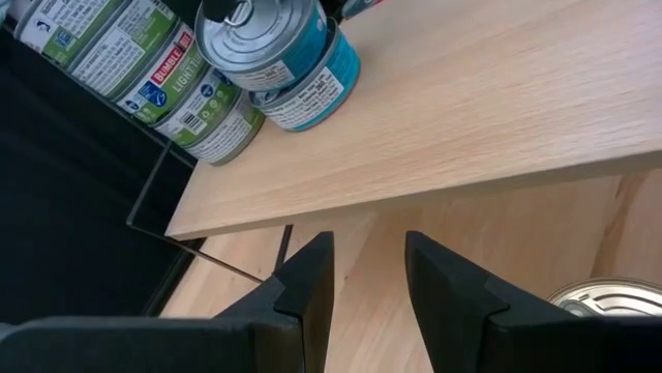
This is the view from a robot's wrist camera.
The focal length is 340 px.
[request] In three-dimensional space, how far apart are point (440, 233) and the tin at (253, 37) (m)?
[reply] around 0.222 m
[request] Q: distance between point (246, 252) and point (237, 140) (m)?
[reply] around 0.226 m
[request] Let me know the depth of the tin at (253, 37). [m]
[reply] around 0.196 m
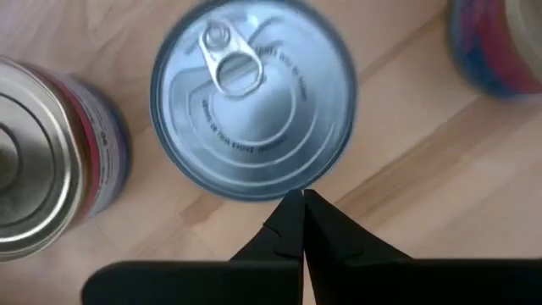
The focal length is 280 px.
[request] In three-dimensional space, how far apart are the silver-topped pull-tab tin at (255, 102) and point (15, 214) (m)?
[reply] around 0.113 m
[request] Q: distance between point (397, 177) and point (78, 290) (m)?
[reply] around 0.197 m
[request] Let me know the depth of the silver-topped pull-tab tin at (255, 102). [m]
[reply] around 0.135 m
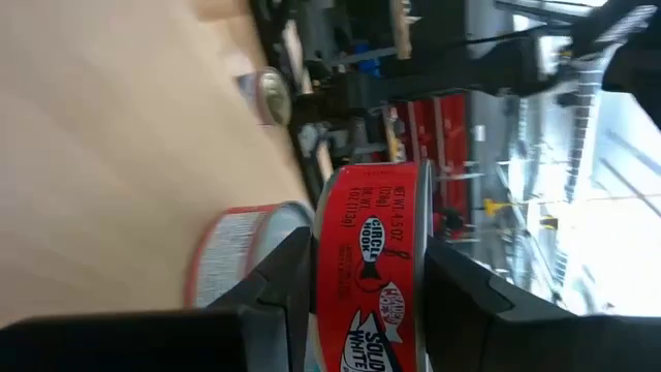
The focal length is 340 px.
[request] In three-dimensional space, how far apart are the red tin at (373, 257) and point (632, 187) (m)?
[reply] around 4.522 m
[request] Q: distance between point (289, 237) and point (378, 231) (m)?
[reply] around 0.026 m
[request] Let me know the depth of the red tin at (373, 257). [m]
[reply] around 0.087 m
